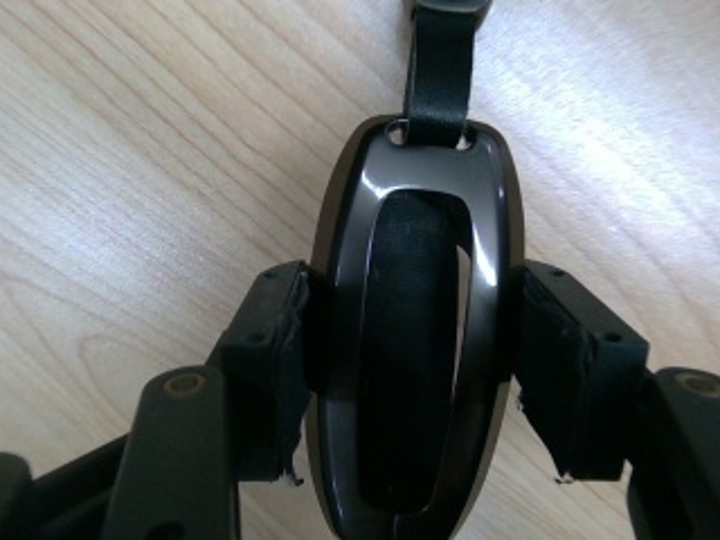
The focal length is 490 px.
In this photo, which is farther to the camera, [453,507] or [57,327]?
[57,327]

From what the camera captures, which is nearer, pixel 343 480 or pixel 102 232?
pixel 343 480

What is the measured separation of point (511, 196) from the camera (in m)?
0.088

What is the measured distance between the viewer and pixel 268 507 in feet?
0.501

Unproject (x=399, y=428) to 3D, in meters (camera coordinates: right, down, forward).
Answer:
(0.008, 0.031, 0.094)

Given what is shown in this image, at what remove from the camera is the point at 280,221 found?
13.2 cm

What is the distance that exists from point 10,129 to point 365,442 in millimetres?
125

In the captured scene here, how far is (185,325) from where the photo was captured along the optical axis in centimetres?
14.1

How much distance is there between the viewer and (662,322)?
0.130m

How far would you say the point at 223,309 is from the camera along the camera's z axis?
13.9 cm

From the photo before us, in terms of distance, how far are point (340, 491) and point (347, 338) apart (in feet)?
0.103

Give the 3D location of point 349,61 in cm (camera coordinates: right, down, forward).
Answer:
(-0.2, -5.2, 12.2)

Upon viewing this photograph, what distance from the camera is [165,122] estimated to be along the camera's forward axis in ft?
0.423

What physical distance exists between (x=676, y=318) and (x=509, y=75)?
79 millimetres

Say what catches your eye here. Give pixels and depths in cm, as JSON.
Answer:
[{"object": "black strap", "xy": [439, 68], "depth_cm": 8.4}, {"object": "glossy dark oval fob", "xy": [412, 338], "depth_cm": 9.1}]

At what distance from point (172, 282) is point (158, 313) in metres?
0.011

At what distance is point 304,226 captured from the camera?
0.132 m

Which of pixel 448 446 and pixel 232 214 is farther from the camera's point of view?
pixel 232 214
